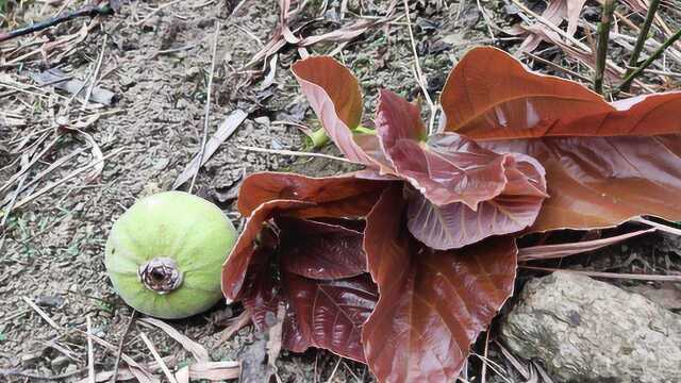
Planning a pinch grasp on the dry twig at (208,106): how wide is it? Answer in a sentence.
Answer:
In reality, the dry twig at (208,106) is 0.2 centimeters wide.
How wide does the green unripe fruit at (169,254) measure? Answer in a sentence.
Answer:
Edge to edge, the green unripe fruit at (169,254) spans 4.9 centimeters.
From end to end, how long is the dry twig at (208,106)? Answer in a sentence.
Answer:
In real life, the dry twig at (208,106) is about 7.9 centimeters long.
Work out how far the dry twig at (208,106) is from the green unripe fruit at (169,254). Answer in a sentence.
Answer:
The direct distance between the dry twig at (208,106) and the green unripe fruit at (169,254) works out to 11.3 centimeters.
